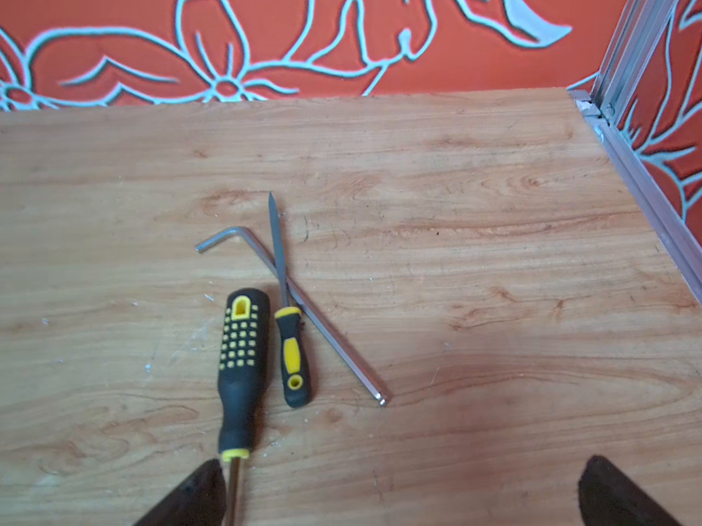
Is it pixel [227, 459] or the hex key @ [327, 332] that's farther from the camera? Answer: hex key @ [327, 332]
is pixel [55, 387] more distant from the lens than the large black-and-yellow screwdriver @ [240, 369]
Write 1 for yes and 0 for no. Answer: 1
What's the camera's distance to the small screwdriver @ [292, 358] (inches)? A rough figure will do. Just the number. Answer: 9
